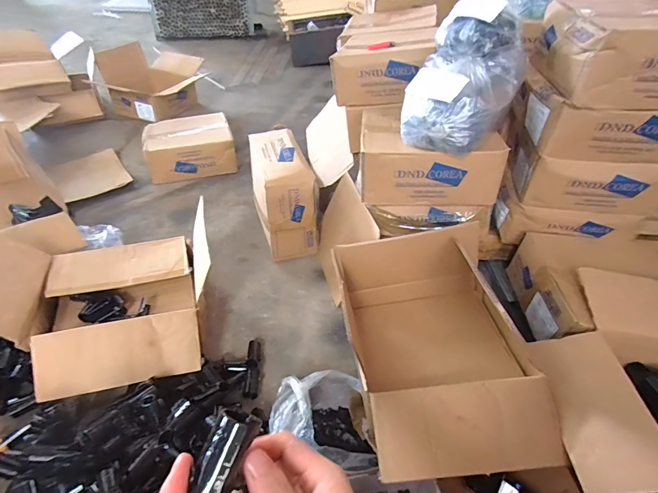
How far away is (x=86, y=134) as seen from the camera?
1692 mm

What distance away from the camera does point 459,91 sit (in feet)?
2.503

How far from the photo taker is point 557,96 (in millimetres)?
764

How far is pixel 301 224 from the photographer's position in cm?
107.5

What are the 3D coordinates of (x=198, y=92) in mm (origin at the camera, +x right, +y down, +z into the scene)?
(-724, -856, 2093)

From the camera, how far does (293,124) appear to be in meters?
2.003

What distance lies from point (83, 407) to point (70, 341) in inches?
5.69

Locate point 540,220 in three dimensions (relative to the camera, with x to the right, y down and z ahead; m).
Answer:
(0.515, -0.063, 0.918)

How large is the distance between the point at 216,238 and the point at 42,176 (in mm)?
527

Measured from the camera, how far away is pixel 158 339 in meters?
0.799

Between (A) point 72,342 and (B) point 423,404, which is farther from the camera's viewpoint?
(A) point 72,342

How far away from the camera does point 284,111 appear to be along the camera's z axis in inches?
78.94

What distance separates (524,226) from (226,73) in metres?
2.045

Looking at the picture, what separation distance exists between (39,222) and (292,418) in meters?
0.796

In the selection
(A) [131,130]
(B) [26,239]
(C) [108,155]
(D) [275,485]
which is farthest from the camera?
(A) [131,130]

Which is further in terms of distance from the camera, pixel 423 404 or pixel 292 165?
pixel 292 165

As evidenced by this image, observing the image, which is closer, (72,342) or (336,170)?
(72,342)

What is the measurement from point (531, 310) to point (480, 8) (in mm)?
690

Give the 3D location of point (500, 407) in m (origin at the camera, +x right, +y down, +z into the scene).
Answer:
(0.288, 0.271, 0.633)

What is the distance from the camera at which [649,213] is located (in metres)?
0.903

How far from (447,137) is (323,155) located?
617mm

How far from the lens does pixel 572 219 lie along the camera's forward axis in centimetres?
90.0

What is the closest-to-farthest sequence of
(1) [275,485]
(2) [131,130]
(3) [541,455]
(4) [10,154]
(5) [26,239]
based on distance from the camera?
(1) [275,485]
(3) [541,455]
(5) [26,239]
(4) [10,154]
(2) [131,130]
